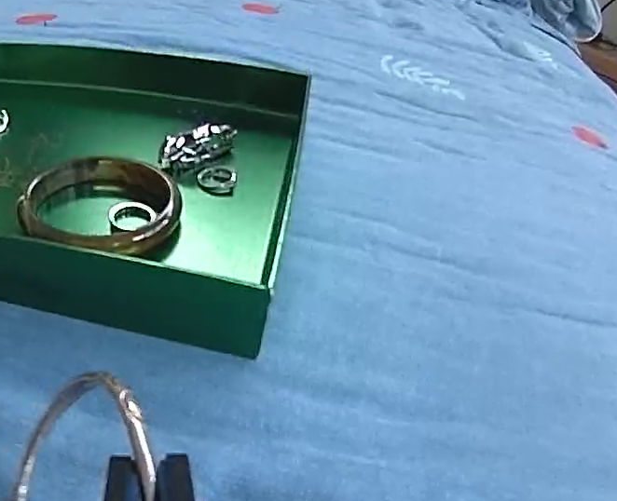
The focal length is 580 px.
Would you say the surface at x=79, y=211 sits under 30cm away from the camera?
Yes

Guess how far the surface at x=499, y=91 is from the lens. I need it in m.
0.552m

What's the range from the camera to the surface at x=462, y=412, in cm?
20.9cm

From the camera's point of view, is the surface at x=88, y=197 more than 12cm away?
Yes

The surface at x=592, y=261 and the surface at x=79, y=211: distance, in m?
0.293m

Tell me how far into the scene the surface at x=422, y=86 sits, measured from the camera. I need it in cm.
50.8cm

